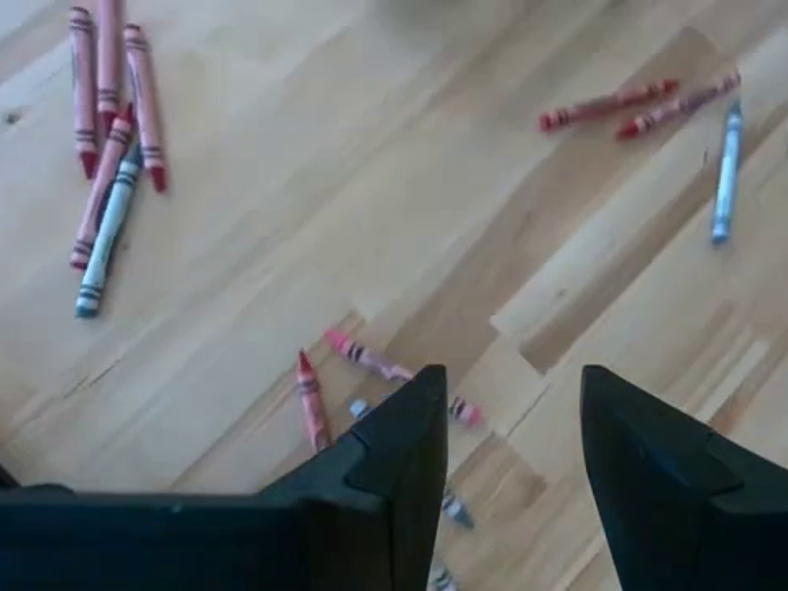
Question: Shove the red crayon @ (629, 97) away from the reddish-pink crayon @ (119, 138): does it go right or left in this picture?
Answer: Right.

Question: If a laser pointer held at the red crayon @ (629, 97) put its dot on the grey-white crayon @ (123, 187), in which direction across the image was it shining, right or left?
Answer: Left.

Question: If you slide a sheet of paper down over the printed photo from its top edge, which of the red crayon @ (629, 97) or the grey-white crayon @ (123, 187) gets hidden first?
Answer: The red crayon.

